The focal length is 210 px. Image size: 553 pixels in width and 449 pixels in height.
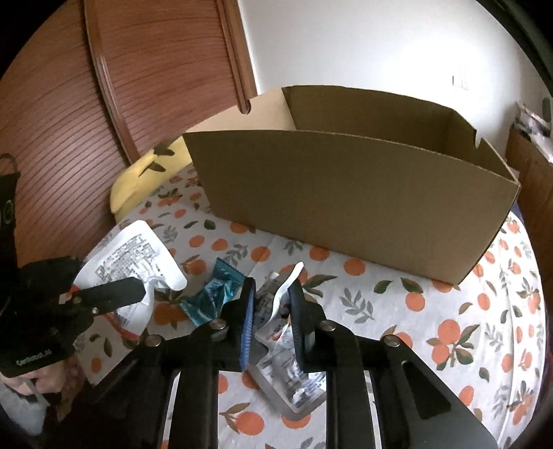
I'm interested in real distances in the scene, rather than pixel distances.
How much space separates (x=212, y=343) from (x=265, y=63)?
7.491 ft

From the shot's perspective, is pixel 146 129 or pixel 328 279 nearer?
pixel 328 279

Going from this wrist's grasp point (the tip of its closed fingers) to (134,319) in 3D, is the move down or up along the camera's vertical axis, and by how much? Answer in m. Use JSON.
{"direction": "down", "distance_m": 0.028}

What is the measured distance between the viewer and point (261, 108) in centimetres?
28.7

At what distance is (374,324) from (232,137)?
7.70 inches

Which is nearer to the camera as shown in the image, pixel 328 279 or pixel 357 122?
pixel 328 279

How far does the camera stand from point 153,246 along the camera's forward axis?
0.467 feet

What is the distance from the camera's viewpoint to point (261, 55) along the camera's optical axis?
156.9cm

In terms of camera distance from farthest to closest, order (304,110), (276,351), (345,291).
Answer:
(304,110), (345,291), (276,351)

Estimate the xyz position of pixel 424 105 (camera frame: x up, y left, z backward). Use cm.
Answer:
(18.7, -23.1, -21.7)

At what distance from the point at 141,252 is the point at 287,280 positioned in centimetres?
10.5

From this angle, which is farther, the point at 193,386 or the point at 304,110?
the point at 304,110

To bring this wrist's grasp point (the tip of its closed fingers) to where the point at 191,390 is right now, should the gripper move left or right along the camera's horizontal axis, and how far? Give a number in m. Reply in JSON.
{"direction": "left", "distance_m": 0.024}

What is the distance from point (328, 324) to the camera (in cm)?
7.7

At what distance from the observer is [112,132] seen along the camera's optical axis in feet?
1.786

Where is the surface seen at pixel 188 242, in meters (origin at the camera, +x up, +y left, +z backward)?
(-0.017, 0.104, -0.253)

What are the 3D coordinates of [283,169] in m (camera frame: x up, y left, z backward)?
(0.048, -0.010, -0.164)

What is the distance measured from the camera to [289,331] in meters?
0.137

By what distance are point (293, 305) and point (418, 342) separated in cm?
12.8

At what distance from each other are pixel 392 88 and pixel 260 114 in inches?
68.55

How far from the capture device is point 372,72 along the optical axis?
1.260 meters

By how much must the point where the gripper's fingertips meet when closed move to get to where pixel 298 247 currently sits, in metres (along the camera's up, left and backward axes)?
(0.017, -0.028, -0.092)

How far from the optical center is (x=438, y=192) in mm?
108

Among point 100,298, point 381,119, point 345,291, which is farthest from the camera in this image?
point 381,119

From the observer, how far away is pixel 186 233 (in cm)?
26.6

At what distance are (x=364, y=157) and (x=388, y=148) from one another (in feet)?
0.058

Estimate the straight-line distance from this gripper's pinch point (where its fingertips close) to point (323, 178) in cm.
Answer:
8.6
